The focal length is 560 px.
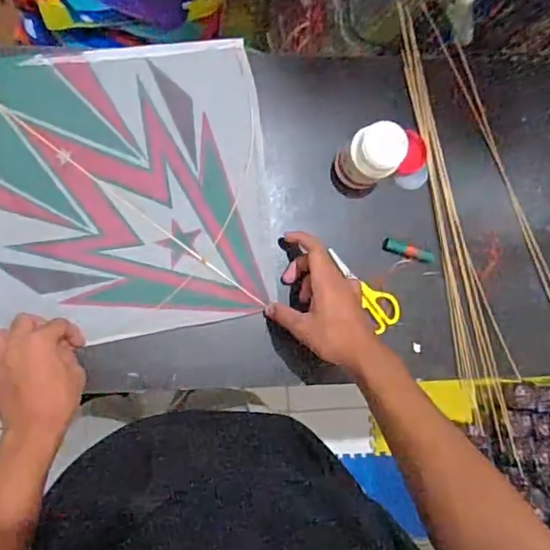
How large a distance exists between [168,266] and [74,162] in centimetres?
16.0

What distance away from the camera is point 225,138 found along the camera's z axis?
0.652 meters

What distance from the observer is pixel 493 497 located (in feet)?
1.425

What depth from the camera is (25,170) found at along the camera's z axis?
60.9cm

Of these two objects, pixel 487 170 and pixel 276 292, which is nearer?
pixel 276 292

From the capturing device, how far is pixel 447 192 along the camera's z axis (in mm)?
717

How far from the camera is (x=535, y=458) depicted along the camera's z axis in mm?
1367

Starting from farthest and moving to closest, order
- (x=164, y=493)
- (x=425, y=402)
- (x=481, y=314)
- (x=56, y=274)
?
(x=481, y=314) → (x=56, y=274) → (x=425, y=402) → (x=164, y=493)

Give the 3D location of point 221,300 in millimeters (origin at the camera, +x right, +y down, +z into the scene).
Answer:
(-65, 30, 648)

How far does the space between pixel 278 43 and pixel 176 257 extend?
76.6cm

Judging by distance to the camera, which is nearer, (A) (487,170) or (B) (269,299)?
(B) (269,299)

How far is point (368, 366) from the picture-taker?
1.789 feet

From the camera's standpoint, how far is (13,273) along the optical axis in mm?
597

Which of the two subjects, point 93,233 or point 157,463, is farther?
point 93,233

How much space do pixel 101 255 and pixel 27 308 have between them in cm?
10.1

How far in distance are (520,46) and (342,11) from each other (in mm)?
277

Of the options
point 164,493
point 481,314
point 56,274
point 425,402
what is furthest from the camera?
point 481,314

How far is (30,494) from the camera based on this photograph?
1.392ft

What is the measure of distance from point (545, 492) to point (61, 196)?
4.028 feet

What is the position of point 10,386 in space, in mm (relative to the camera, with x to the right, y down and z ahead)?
(-249, 106, 498)

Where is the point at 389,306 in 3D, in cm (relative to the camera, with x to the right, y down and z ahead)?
(13.2, 3.8, 68.5)

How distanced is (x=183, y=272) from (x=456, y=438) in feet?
1.089

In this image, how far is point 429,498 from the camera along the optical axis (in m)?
0.456
